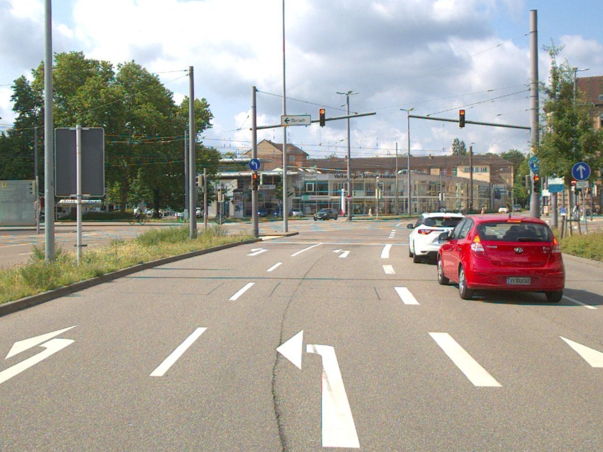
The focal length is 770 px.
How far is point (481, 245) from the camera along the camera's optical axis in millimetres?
13432

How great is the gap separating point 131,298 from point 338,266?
8.18 meters

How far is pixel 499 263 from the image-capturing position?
1326 centimetres

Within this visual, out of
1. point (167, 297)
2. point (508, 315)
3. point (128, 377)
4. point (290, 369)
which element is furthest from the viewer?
point (167, 297)

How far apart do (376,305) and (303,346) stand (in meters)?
4.02

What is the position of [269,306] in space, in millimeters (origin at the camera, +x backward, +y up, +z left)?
(-12147, -1204, 509)

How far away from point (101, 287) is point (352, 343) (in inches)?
274

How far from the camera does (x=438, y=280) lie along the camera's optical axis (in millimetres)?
16880

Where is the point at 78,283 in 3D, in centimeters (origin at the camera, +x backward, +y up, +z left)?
(-1405, -101, 411)

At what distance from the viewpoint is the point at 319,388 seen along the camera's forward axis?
6.69 m

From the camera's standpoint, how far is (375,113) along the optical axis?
3856 centimetres

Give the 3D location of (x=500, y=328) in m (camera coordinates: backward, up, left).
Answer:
(-10.24, -1.28, -2.60)

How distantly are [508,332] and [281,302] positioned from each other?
3.99 m

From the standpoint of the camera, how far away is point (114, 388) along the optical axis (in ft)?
21.8

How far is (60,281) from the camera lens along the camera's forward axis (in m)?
13.7

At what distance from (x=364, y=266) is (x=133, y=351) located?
41.4 feet

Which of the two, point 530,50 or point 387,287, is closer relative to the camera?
point 387,287

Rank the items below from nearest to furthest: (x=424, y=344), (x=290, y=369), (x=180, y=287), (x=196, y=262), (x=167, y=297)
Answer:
(x=290, y=369) → (x=424, y=344) → (x=167, y=297) → (x=180, y=287) → (x=196, y=262)

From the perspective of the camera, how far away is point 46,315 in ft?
35.0

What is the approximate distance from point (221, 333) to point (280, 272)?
8818 millimetres

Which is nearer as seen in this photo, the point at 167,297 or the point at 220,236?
the point at 167,297

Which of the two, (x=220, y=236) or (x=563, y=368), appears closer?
(x=563, y=368)

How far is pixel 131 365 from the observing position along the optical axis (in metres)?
7.43
